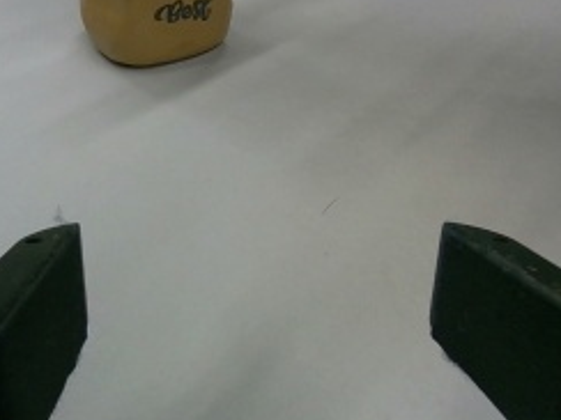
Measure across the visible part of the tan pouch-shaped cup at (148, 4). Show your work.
True size ≈ 7.9 cm
Edges: (81, 4), (231, 4)
Apparent size = 231 - 81 = 150 px
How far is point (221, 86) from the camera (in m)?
0.27
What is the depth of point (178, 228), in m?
0.20
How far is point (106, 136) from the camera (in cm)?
23.4
